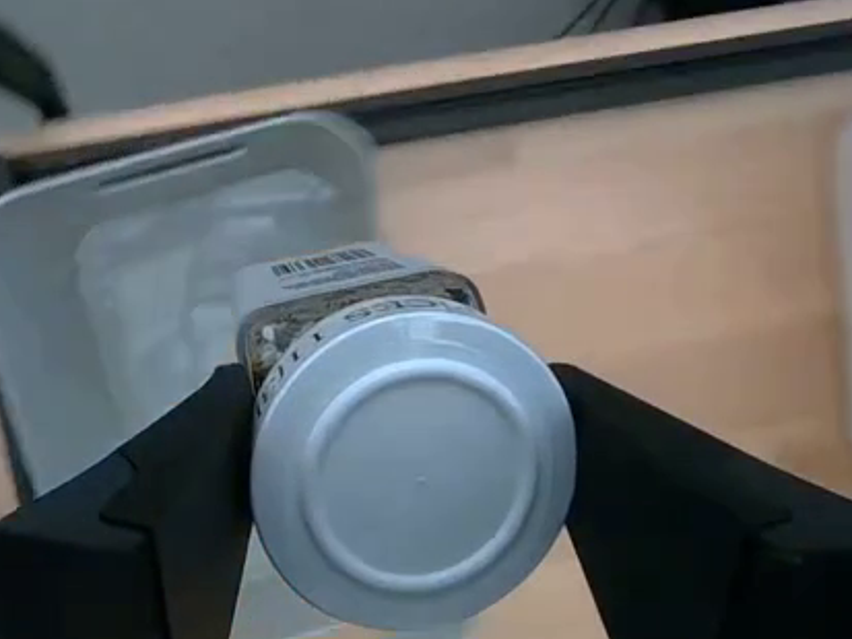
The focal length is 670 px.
(1) Camera-to-white-topped jar at (407, 458) range?
Solution: That's 8 centimeters.
